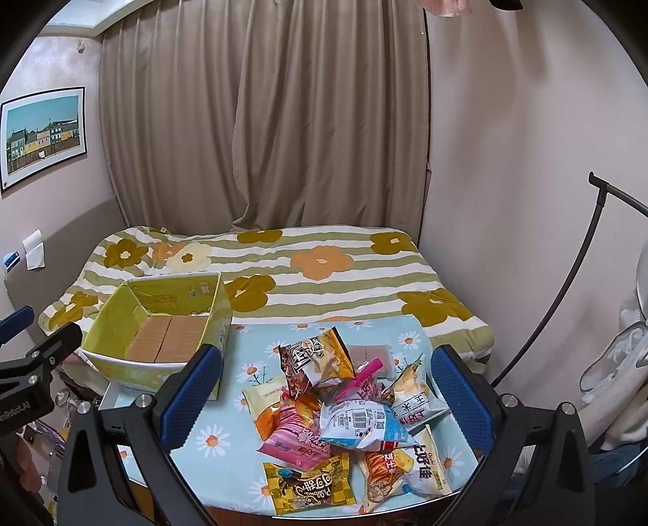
Hey, which is nearer the camera, the green box at pixel (161, 323) or the surface at (238, 404)? surface at (238, 404)
Tell me the distance from the viewpoint to the surface at (238, 440). I need it in inches. Number only. 13.1
What distance is the surface at (280, 423) from the camera at, in inches? Number only. 12.9
How far away does the surface at (404, 119) sit from the point where this was shot, in inches? Number only. 47.4
I want the one farther from the camera, the surface at (490, 159) or the surface at (130, 258). surface at (130, 258)
What's the camera depth reading for the surface at (275, 251), in inches? Number only. 49.8
How far from the green box at pixel (161, 323) is the surface at (404, 119), in inches? Number only. 60.2
